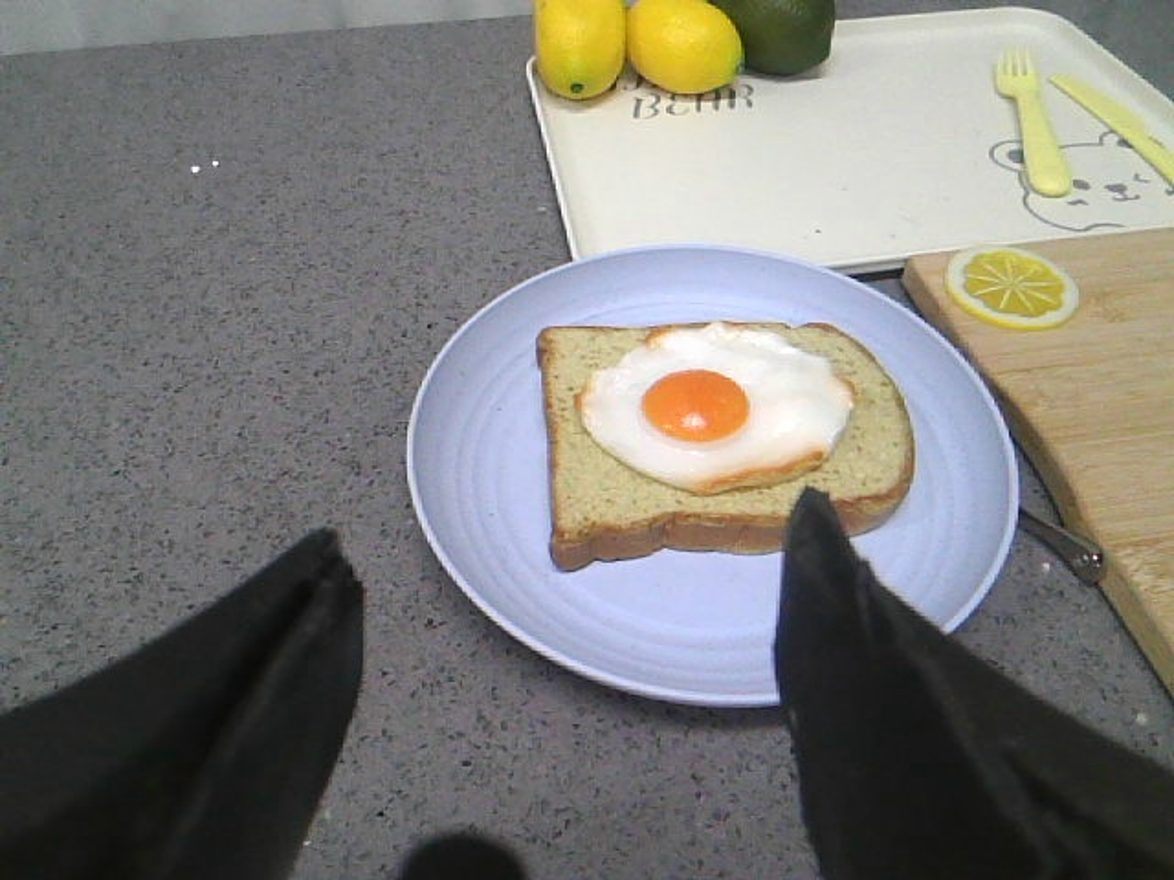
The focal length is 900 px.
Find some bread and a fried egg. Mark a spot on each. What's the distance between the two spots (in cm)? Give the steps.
Bread: pixel (613, 512), depth ≈ 32.2 cm
Fried egg: pixel (716, 407), depth ≈ 33.9 cm
Offset across the image ≈ 5.4 cm
Depth offset = 33.9 - 32.2 = 1.7 cm
Total distance = √(offset across the image² + depth offset²) = √(5.4² + 1.7²) = 5.7 cm
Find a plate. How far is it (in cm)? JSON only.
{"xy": [674, 624], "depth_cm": 31.5}
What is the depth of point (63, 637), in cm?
31.8
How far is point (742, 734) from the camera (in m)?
0.291
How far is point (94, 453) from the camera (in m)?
0.378
